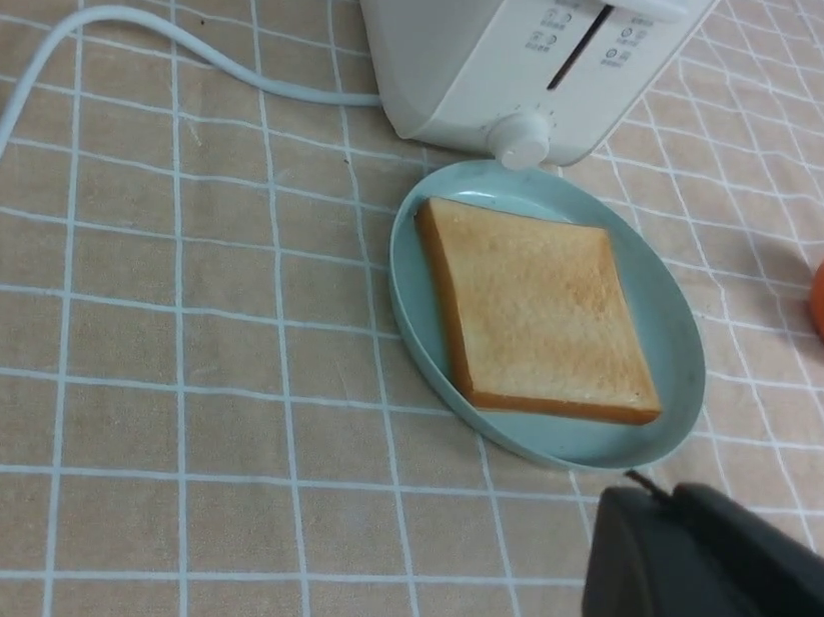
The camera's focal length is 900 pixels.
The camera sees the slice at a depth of 43.0 cm.
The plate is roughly 18.3 cm across.
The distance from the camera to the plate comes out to 43.3 cm.
